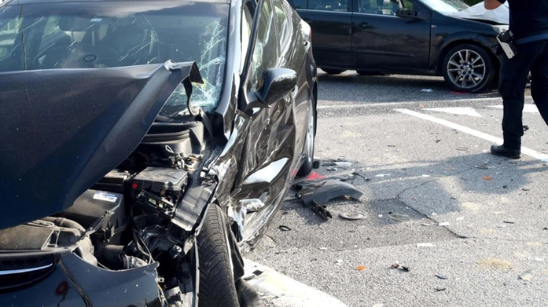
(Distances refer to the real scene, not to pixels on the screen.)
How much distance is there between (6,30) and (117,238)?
6.35 feet

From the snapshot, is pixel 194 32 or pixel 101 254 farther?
pixel 194 32

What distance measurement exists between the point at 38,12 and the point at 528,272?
311 cm

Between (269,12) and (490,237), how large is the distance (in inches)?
79.0

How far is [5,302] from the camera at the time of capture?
2.28 m

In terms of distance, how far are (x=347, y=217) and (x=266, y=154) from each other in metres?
1.23

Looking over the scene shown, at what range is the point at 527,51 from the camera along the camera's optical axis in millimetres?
6559

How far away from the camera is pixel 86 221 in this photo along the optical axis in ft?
8.37

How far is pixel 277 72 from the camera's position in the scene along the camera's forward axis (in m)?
3.80

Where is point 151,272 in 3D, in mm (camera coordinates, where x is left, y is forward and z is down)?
(412, 2460, 401)

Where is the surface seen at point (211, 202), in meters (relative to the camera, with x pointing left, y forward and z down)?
(0.26, 3.02, 0.20)

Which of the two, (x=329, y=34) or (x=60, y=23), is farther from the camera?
(x=329, y=34)

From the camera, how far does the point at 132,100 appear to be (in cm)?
284

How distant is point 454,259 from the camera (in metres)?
4.42

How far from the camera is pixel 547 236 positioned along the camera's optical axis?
4861 millimetres

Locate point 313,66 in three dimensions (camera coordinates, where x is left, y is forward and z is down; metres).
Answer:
(-0.31, 5.87, -0.69)

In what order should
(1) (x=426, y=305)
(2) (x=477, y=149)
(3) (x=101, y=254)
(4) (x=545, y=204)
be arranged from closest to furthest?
(3) (x=101, y=254) < (1) (x=426, y=305) < (4) (x=545, y=204) < (2) (x=477, y=149)

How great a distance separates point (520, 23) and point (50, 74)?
15.5 feet

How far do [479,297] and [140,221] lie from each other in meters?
1.98

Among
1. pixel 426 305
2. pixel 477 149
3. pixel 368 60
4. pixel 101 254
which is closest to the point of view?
pixel 101 254

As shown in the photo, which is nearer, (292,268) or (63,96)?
(63,96)

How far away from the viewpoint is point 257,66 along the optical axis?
4064 mm

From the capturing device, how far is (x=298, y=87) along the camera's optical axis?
500 cm
